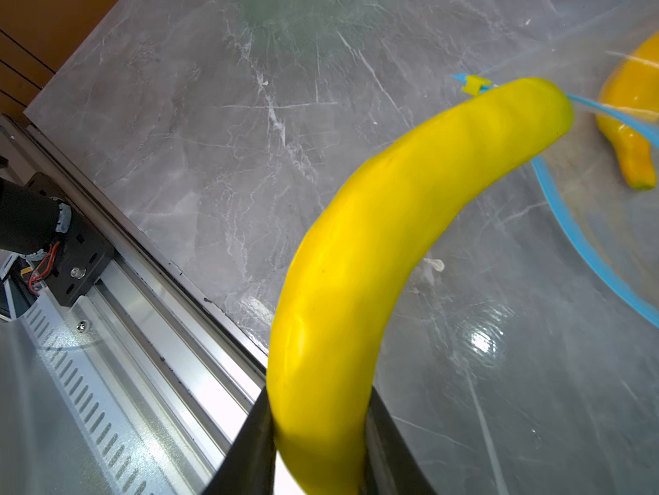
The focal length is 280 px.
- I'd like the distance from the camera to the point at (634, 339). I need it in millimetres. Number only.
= 162
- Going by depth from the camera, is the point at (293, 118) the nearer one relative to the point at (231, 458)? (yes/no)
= No.
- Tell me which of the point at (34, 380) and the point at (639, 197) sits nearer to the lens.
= point at (639, 197)
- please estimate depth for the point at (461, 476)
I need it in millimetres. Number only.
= 162
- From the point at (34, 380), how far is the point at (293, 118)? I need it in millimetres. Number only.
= 342
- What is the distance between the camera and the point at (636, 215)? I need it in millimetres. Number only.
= 179
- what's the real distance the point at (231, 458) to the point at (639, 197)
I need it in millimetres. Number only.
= 258
